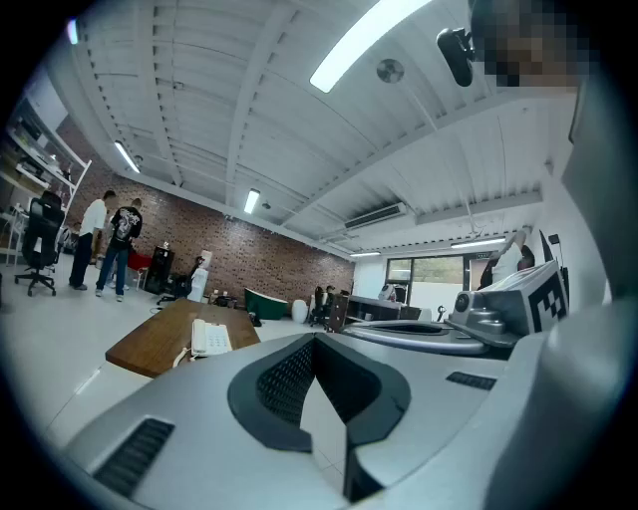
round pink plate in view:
no
can see the telephone:
yes
